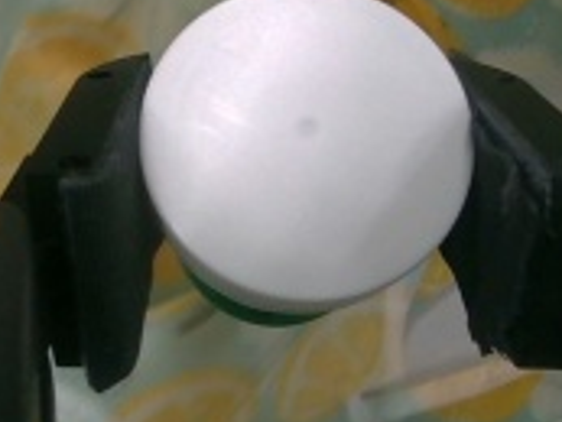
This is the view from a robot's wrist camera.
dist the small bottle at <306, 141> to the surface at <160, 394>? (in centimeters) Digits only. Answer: 8.9
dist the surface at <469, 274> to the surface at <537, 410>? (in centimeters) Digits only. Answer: 15.4
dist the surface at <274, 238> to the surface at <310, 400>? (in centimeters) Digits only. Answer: 11.1
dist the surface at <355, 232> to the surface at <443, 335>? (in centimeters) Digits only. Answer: 15.6
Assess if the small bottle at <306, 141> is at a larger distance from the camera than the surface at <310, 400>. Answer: No.
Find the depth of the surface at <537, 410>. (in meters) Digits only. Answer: 0.219
